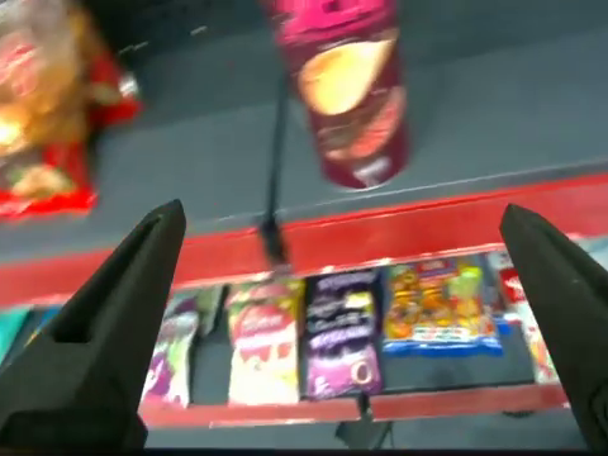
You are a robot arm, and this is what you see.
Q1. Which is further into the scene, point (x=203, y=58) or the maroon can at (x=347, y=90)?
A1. Point (x=203, y=58).

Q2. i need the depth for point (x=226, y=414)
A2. Approximately 0.633 meters.

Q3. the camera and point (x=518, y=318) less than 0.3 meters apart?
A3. No.

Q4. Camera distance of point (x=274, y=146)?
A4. Approximately 0.326 meters.

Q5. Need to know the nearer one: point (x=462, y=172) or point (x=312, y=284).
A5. Point (x=462, y=172).

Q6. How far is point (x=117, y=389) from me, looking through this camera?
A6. Approximately 0.085 meters.

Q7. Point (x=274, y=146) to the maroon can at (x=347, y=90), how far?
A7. Approximately 0.121 meters.

